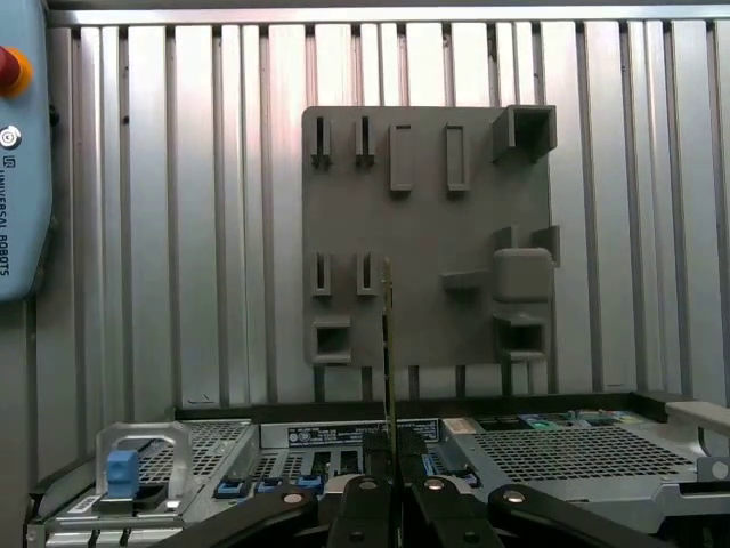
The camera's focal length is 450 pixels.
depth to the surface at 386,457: 147 mm
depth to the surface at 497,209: 381 mm
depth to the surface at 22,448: 366 mm
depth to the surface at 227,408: 370 mm
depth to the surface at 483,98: 390 mm
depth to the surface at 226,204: 380 mm
